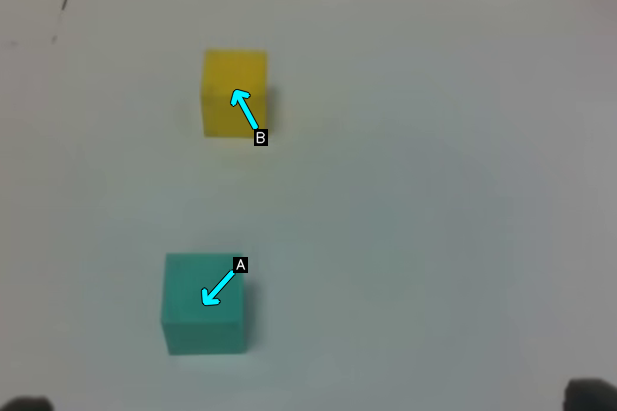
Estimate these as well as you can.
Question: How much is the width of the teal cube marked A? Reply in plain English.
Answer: The breadth of the teal cube marked A is about 4.7 cm.

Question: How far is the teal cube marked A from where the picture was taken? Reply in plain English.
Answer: In this image, the depth of the teal cube marked A is roughly 33.2 cm.

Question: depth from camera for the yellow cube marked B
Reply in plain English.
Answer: The range from the camera to the yellow cube marked B is 41.6 cm.

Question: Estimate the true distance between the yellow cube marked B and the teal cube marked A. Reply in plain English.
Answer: The distance of the yellow cube marked B from the teal cube marked A is about 16.1 cm.

